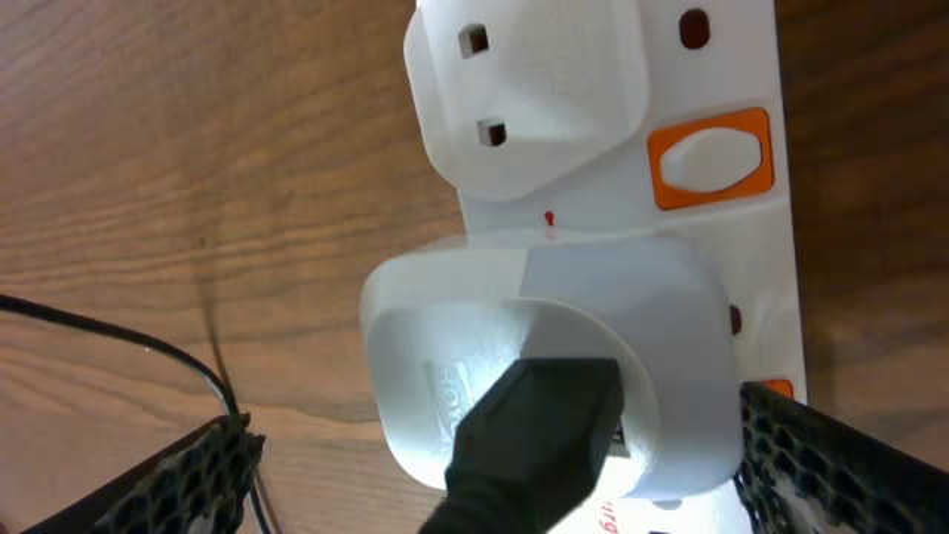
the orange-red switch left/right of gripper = right
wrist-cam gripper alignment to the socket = right: 0.023m; up: 0.064m
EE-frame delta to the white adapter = right: 0.003m; up: 0.029m; back: 0.006m
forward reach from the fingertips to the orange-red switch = 0.017m
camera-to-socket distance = 0.089m
